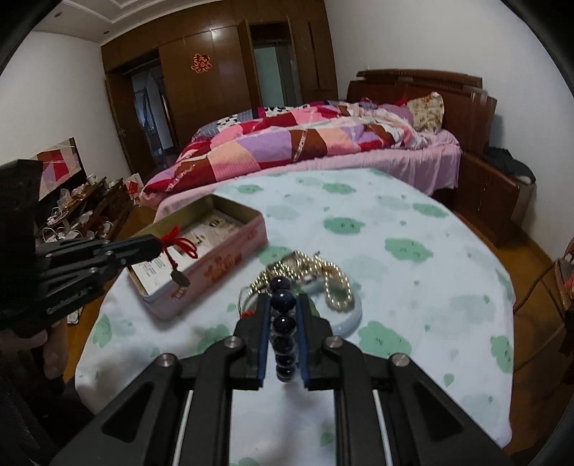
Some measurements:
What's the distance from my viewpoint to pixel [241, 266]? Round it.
about 30 cm
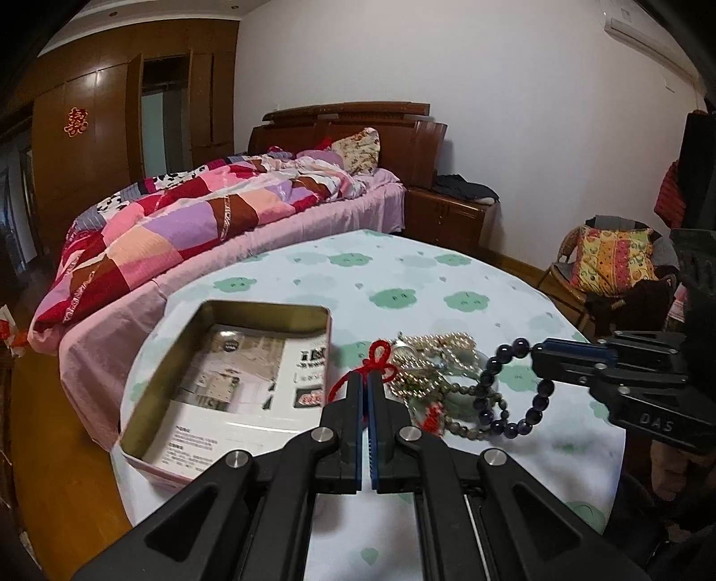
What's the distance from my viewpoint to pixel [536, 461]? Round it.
about 18 cm
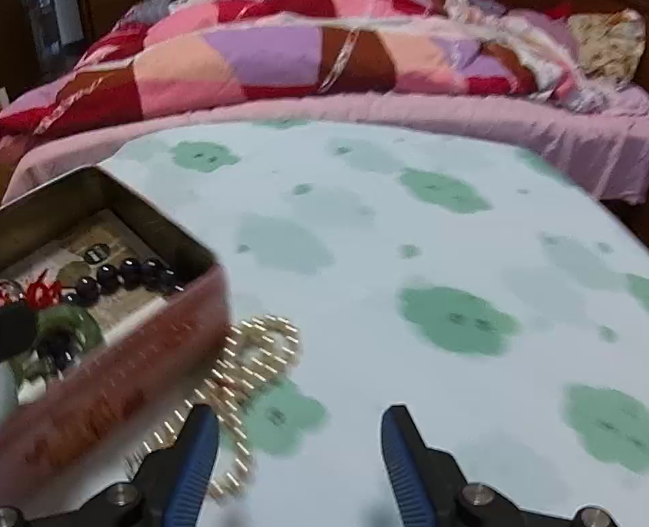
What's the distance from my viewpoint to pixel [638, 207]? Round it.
about 120 cm
